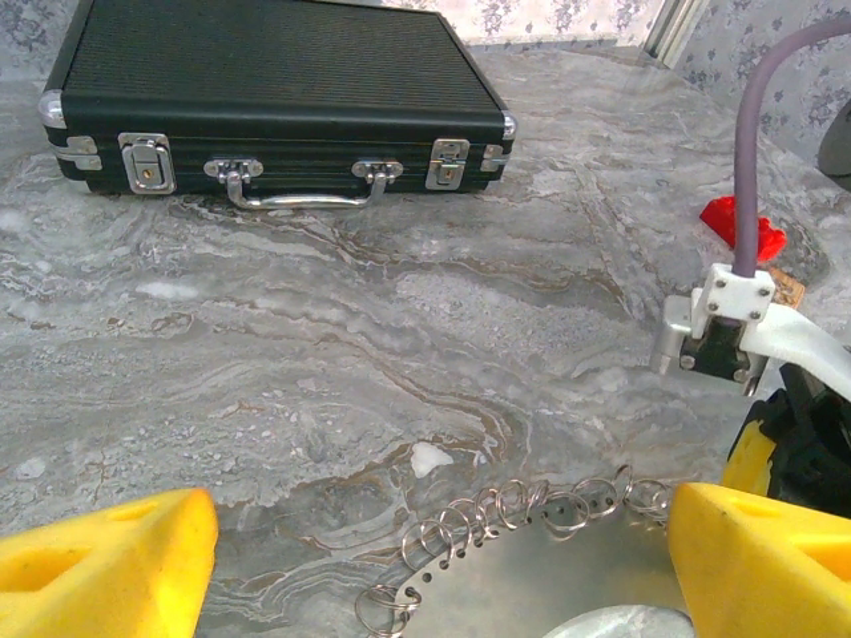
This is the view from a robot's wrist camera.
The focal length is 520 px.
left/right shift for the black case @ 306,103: Left by 8.5 cm.
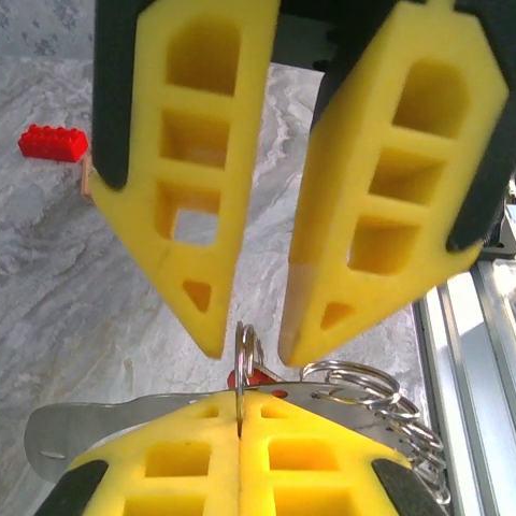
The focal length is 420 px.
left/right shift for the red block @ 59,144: Left by 18.3 cm.
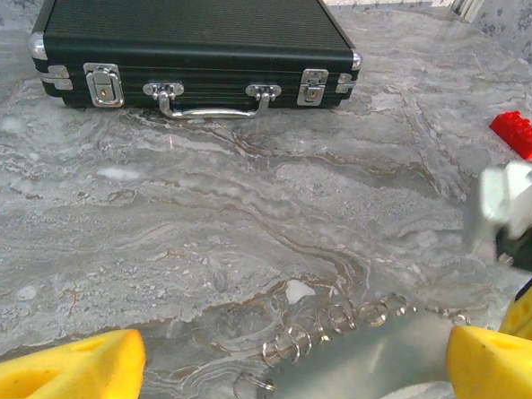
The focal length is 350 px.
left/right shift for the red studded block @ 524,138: Right by 27.5 cm.
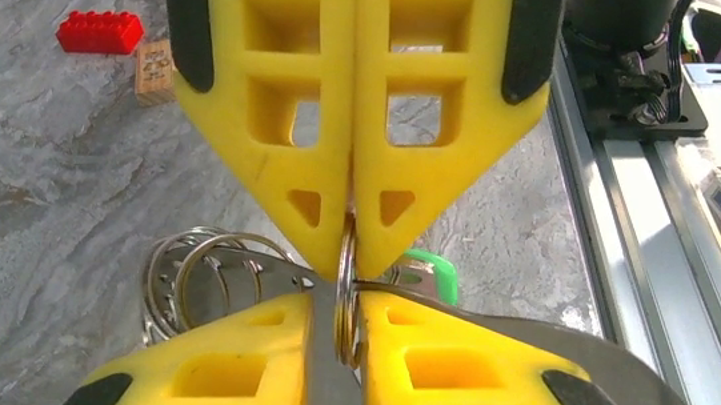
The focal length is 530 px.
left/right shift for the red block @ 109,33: Left by 18.3 cm.
